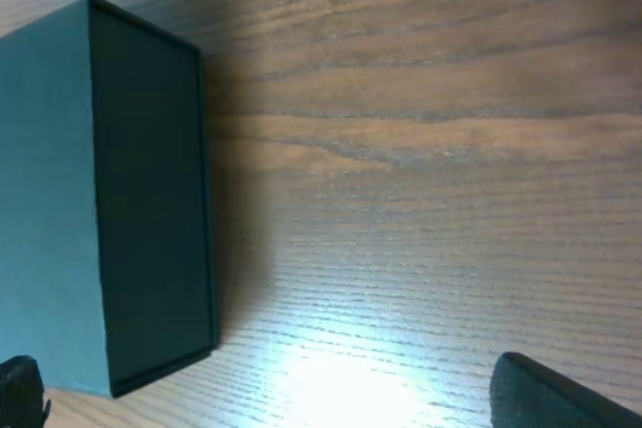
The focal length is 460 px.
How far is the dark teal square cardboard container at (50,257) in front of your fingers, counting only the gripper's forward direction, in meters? 0.119
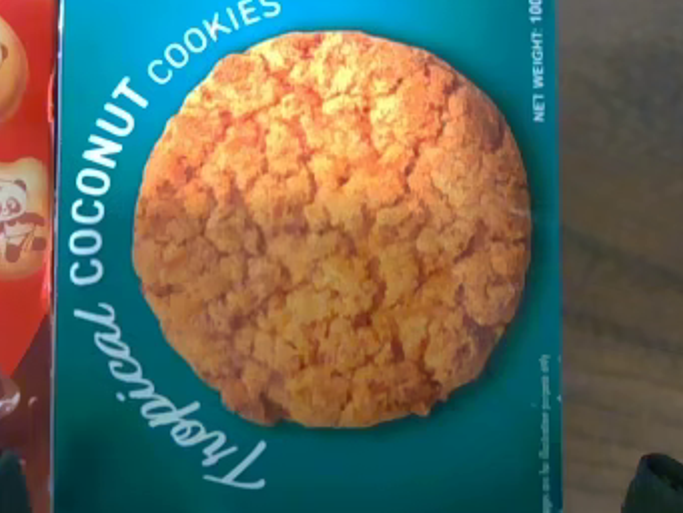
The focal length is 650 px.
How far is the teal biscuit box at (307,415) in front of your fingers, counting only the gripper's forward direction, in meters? 0.005
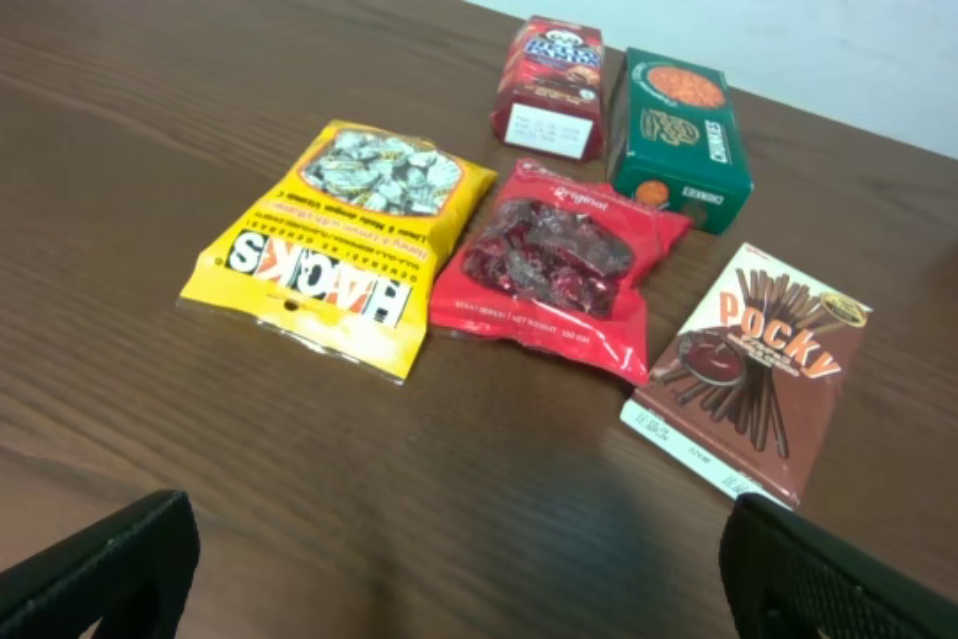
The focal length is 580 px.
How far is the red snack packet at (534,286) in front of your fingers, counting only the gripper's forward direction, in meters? 0.182
